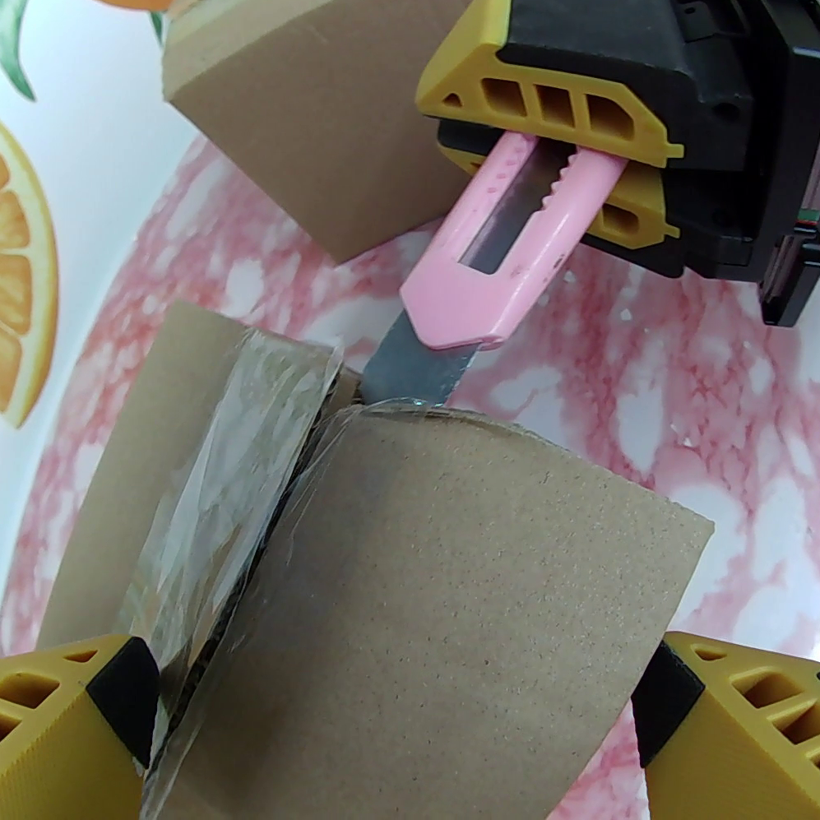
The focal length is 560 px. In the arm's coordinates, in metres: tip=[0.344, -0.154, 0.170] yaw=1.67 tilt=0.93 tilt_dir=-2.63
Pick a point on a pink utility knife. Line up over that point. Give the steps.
Pink utility knife: at (487, 249)
Where the gripper would land: (360, 657)
Error right in the picture: about 0.029 m
Error up in the picture: about 0.075 m
Picture right, in the arm's axes = (cos(yaw), sin(yaw)) = (cos(1.67), sin(1.67)) = (-0.099, 0.995)
Picture up, in the arm's axes = (-sin(yaw), cos(yaw)) = (-0.995, -0.099)
Move = error right * picture right + error up * picture up = 0.029 * (-0.099, 0.995) + 0.075 * (-0.995, -0.099) = (-0.077, 0.021) m
Goal = tip + move = (0.344, -0.154) + (-0.077, 0.021) = (0.267, -0.133) m
Distance to move = sqrt((-0.077)^2 + 0.021^2) = 0.080 m
Lined up to begin with (within 0.02 m)? 0.080 >= 0.02, so no
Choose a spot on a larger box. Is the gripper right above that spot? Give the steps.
Larger box: at (340, 116)
Where the gripper would land: (360, 657)
Error right in the picture: about -0.043 m
Error up in the picture: about 0.214 m
Picture right, in the arm's axes = (cos(yaw), sin(yaw)) = (cos(1.67), sin(1.67)) = (-0.099, 0.995)
Picture up, in the arm's axes = (-sin(yaw), cos(yaw)) = (-0.995, -0.099)
Move = error right * picture right + error up * picture up = -0.043 * (-0.099, 0.995) + 0.214 * (-0.995, -0.099) = (-0.209, -0.064) m
Goal = tip + move = (0.344, -0.154) + (-0.209, -0.064) = (0.135, -0.218) m
Distance to move = sqrt((-0.209)^2 + (-0.064)^2) = 0.219 m
Lined up (within 0.02 m)? 0.219 >= 0.02, so no
